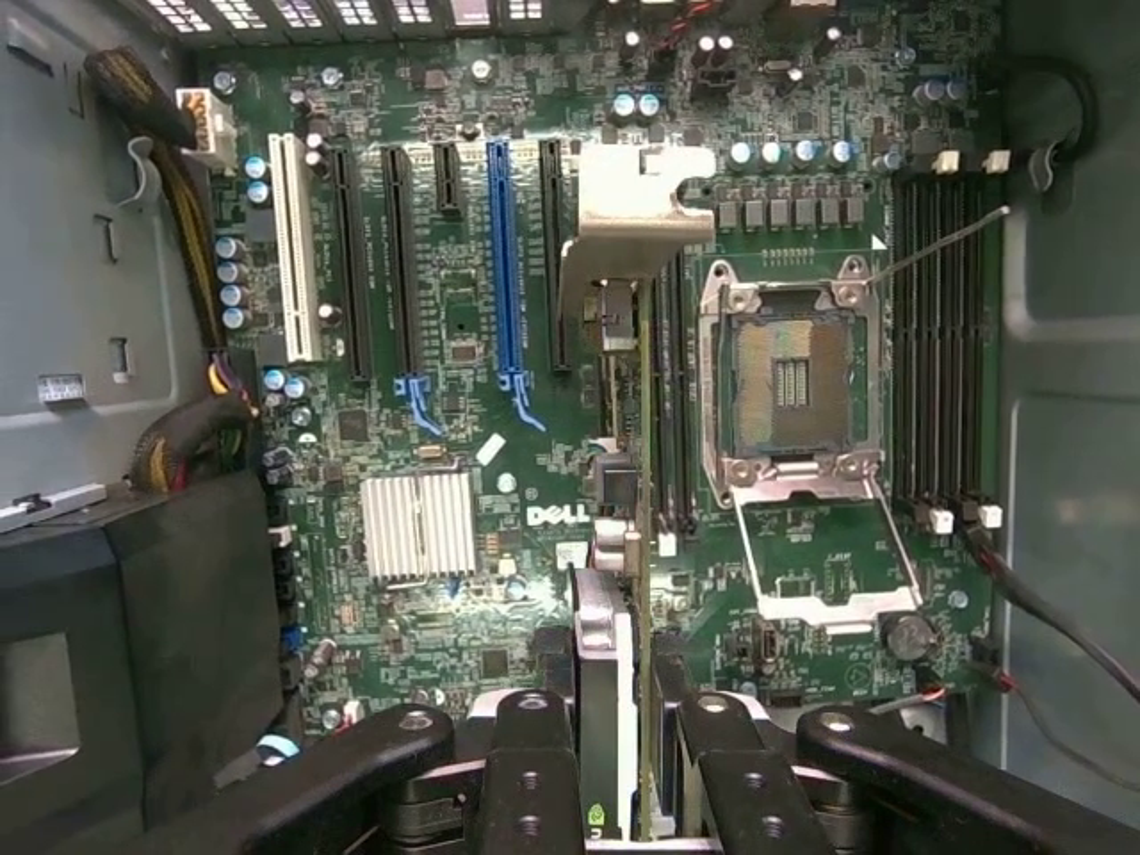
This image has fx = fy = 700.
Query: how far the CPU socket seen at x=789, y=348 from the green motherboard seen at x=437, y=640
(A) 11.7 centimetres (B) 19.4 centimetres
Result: (B) 19.4 centimetres
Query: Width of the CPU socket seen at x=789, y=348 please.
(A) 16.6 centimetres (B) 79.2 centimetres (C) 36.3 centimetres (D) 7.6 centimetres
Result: (D) 7.6 centimetres
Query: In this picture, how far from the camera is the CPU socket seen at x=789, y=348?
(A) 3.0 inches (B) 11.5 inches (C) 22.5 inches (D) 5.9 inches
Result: (B) 11.5 inches
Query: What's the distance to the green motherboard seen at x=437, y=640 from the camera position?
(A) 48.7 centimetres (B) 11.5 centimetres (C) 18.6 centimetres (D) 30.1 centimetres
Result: (D) 30.1 centimetres
